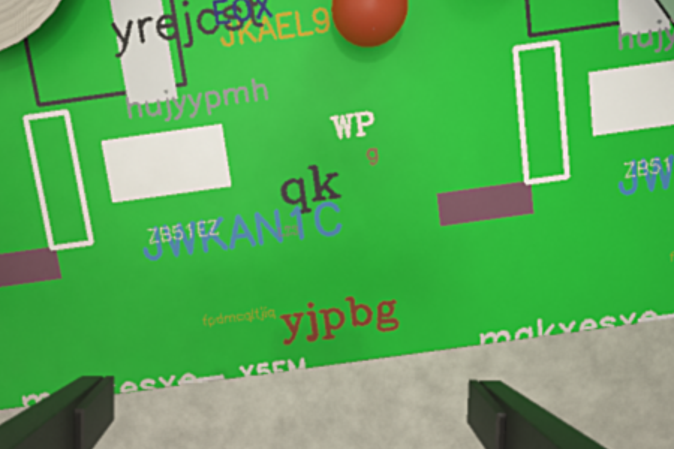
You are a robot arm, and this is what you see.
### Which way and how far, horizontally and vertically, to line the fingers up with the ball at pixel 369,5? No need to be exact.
4cm to the right, 14cm up

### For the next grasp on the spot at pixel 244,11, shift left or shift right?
Left

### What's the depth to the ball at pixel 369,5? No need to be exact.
24cm

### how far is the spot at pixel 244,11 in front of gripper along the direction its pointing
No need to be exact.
19cm

